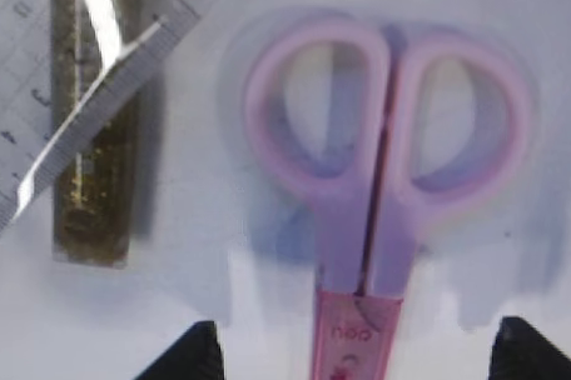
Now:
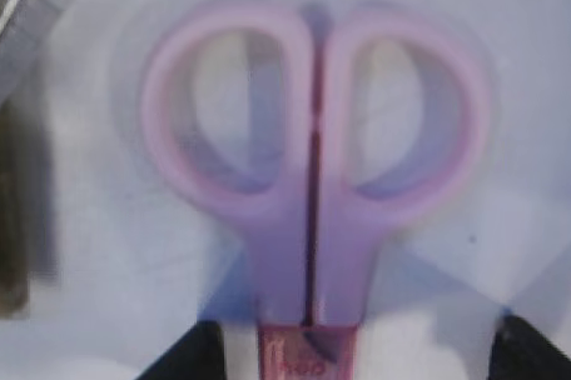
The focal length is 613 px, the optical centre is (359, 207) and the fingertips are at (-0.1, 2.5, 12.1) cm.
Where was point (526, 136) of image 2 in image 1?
[562, 147]
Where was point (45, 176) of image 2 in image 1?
[156, 149]
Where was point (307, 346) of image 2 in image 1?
[357, 314]
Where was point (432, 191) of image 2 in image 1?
[477, 188]
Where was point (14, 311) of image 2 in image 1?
[115, 261]
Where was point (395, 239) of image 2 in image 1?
[441, 227]
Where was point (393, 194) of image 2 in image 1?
[443, 188]
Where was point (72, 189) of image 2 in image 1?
[176, 162]
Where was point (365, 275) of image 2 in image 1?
[412, 257]
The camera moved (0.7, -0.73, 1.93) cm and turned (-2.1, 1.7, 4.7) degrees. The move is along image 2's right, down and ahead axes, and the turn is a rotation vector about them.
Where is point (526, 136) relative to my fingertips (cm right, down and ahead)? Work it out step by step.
In image 1: (562, 147)
Lens distortion: small
With the camera's turn undone = (562, 147) rotated by (2.1, -1.7, -4.7) degrees = (536, 109)
Shift in y = 109 - 136 = -27 px
Pixels from centre = 109 - 207 = -98 px
Depth = (focal length * move down - pixels from centre * move ahead) / shift = (613 * (-0.73) - (-98) * 1.93) / (-27) = (-447.49 - (-189.14)) / (-27) = -258.35 / (-27) = 9.6 cm
Right of the camera = (x - centre x) * depth / focal length = (526 - 359) * 9.6 / 613 = 2.6 cm
Down from the camera = (y - centre y) * depth / focal length = (136 - 207) * 9.6 / 613 = -1.1 cm
From the fingertips = (right, down, depth) - fingertips = (2.6, -1.1, 9.6) - (-0.1, 2.5, 12.1) = (2.7, -3.6, -2.5) cm
Between the fingers? no
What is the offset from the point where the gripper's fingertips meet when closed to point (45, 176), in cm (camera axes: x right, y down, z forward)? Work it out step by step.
In image 1: (156, 149)
Lens distortion: small
With the camera's turn undone = (156, 149) rotated by (2.1, -1.7, -4.7) degrees = (130, 143)
Shift in x = 130 - 45 = 85 px
Pixels from centre = 130 - 359 = -229 px
Depth = (focal length * move right - pixels from centre * move ahead) / shift = (613 * 0.7 - (-229) * 1.93) / 85 = (429.1 - (-441.97)) / 85 = 871.07 / 85 = 10.2 cm
Right of the camera = (x - centre x) * depth / focal length = (45 - 359) * 10.2 / 613 = -5.2 cm
Down from the camera = (y - centre y) * depth / focal length = (176 - 207) * 10.2 / 613 = -0.5 cm
From the fingertips = (right, down, depth) - fingertips = (-5.2, -0.5, 10.2) - (-0.1, 2.5, 12.1) = (-5.1, -3.0, -1.9) cm
Between the fingers? no
